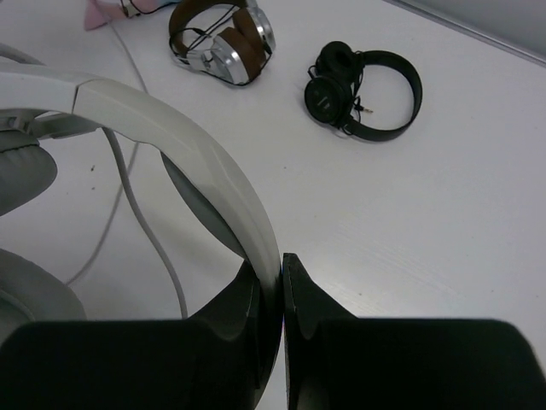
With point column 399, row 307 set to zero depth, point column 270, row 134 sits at 3.0 inches.
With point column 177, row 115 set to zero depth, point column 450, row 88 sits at 16.4 inches.
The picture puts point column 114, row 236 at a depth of 18.5 inches.
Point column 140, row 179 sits 19.4 inches from the camera.
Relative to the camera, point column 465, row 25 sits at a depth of 22.1 inches.
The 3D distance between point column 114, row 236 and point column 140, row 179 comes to 3.5 inches.
